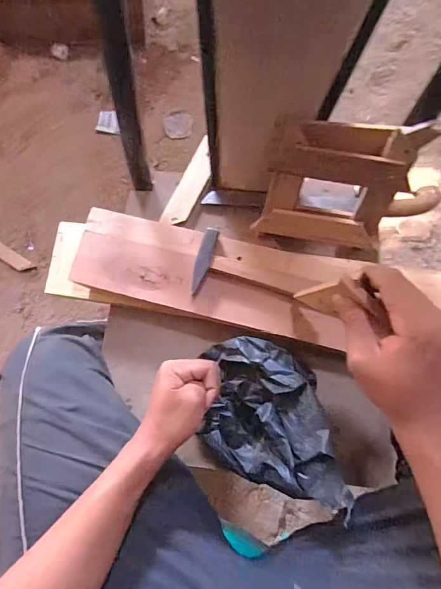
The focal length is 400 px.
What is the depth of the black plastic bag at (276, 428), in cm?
48.0
